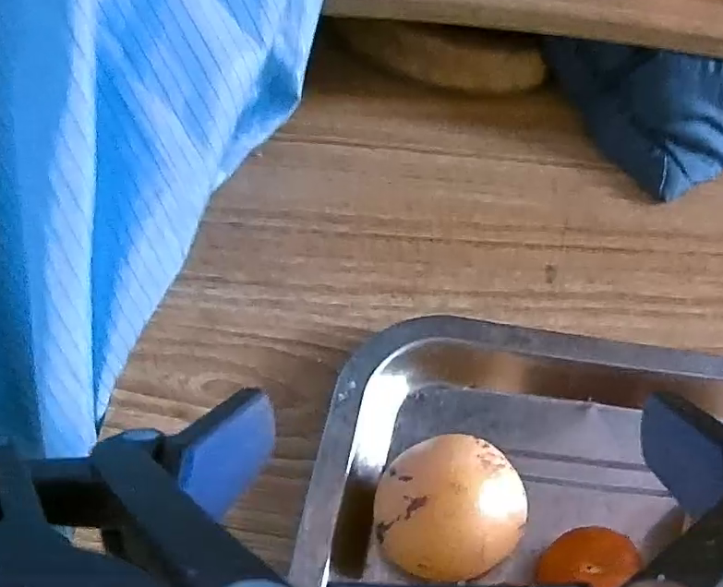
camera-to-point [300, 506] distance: 9.1 in
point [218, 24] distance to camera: 9.4 in
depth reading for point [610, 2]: 10.8 in
